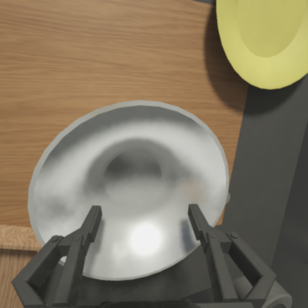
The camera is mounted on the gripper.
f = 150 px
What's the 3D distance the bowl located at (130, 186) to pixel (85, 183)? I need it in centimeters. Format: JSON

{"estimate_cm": 4.6}

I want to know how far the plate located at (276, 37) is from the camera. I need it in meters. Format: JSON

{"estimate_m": 0.164}

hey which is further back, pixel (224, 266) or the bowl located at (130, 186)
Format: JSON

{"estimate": "bowl located at (130, 186)"}

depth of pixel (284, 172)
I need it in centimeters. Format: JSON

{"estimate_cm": 23.4}

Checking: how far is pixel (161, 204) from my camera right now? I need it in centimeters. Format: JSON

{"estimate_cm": 17.7}

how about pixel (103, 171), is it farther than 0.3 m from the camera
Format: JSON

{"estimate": false}

